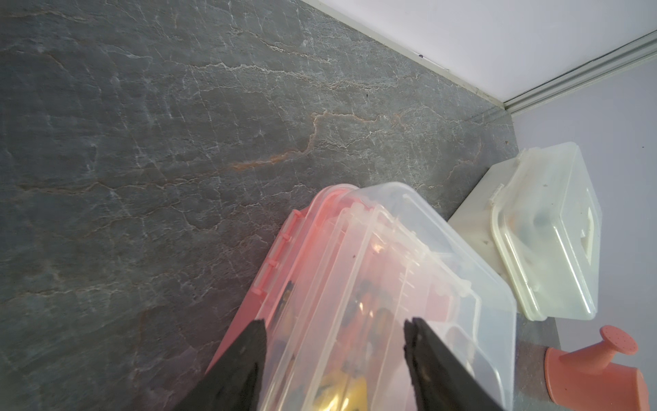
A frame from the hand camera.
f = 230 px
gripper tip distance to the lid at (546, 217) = 0.29 metres.
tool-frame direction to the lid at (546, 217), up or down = Down.
